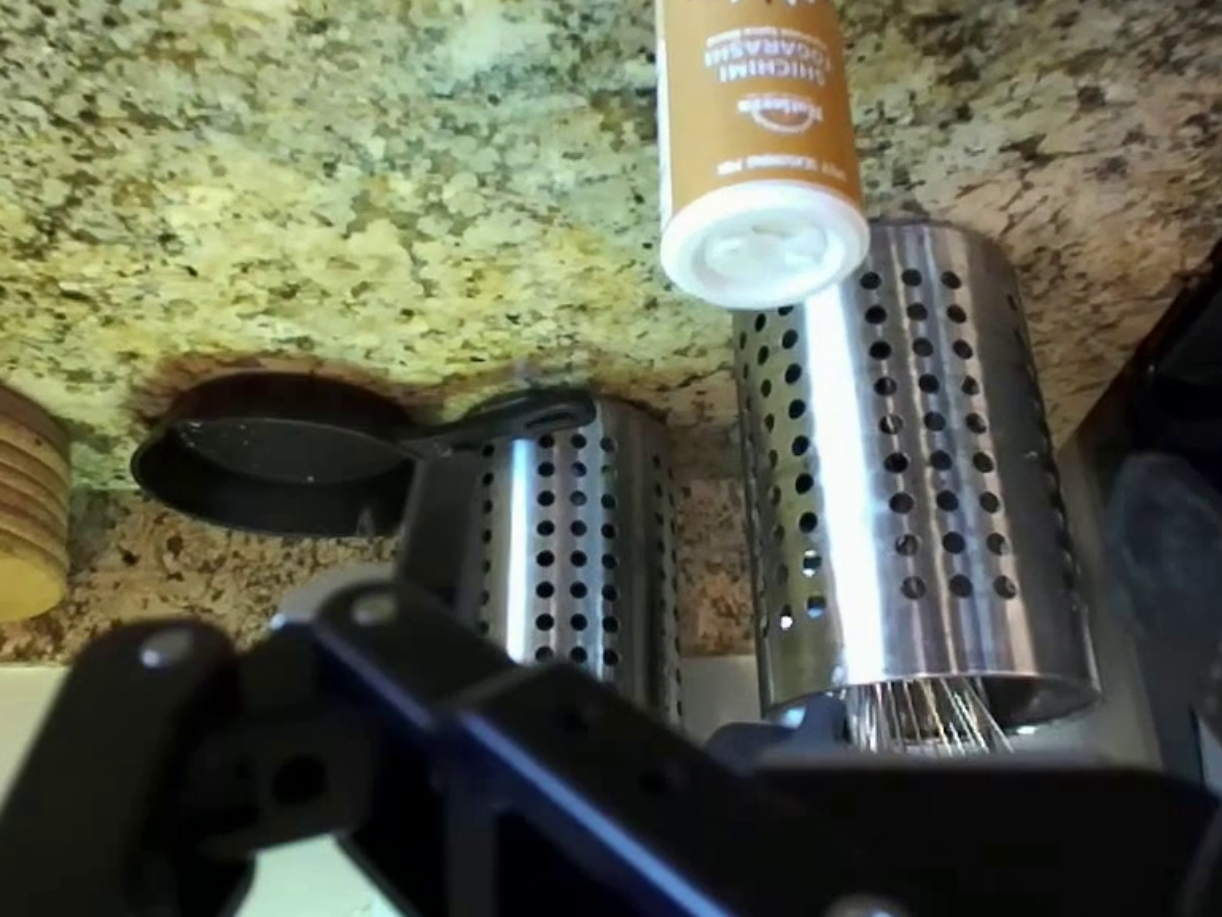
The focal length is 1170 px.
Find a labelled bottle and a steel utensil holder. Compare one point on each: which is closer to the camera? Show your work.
Labelled bottle: pixel (759, 64), depth ≈ 27.5 cm
Steel utensil holder: pixel (909, 459), depth ≈ 41.0 cm
Compare the depths: 27.5 < 41.0
Closer to the camera: labelled bottle
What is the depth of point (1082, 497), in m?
0.63
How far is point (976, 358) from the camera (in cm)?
42.9
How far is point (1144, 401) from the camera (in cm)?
55.9
